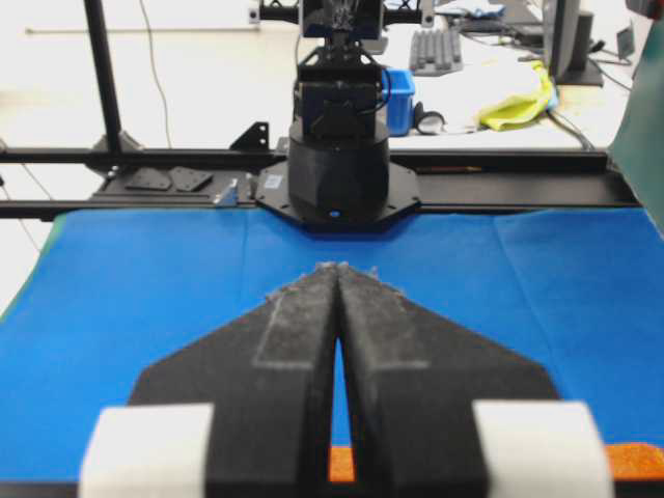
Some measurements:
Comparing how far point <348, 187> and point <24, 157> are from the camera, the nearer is point <348, 187>.
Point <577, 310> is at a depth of 65 cm.
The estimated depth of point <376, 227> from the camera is 76 cm.
